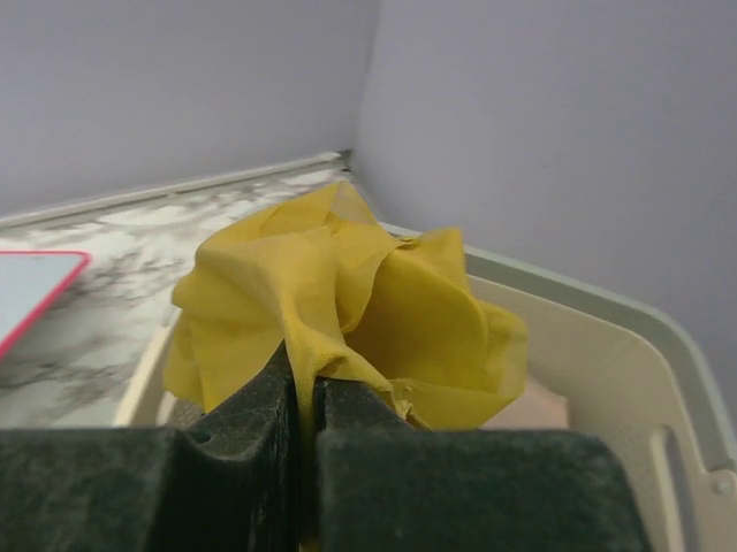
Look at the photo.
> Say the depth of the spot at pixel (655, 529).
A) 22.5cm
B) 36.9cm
B)
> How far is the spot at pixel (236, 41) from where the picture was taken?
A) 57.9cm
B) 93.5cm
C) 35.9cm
A)
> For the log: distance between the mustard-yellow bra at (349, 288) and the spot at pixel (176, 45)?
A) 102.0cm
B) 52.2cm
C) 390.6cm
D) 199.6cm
B)
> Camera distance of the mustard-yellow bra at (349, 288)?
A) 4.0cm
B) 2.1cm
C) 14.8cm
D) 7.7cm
C)
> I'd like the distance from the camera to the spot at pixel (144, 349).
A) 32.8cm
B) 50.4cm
B)
